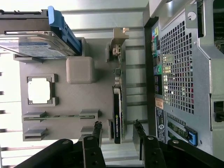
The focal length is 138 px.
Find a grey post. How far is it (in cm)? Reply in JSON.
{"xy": [79, 69], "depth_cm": 14.5}
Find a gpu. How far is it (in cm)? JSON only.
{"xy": [117, 105], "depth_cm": 21.3}
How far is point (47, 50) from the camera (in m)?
0.203
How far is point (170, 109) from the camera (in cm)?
21.2
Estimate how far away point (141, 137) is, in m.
0.111
